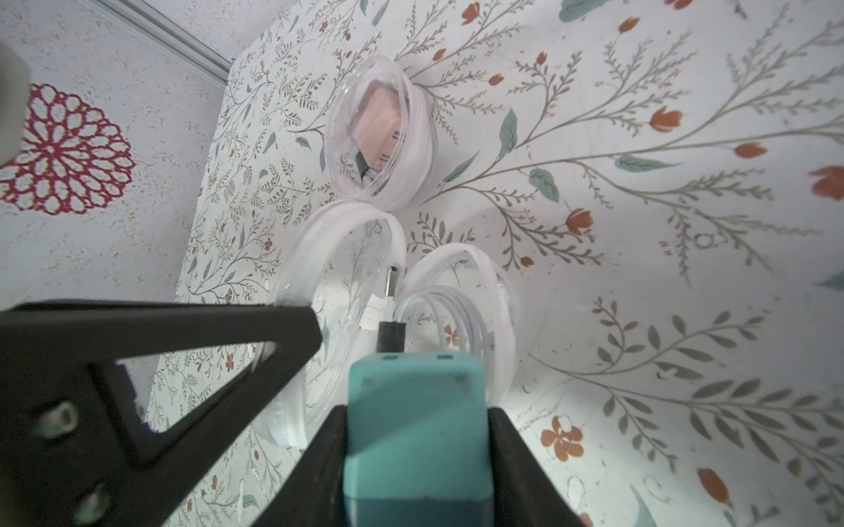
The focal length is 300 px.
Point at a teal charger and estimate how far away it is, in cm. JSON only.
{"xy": [417, 473], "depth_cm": 8.0}
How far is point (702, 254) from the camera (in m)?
0.12
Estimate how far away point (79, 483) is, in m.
0.06
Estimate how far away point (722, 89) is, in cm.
12.4
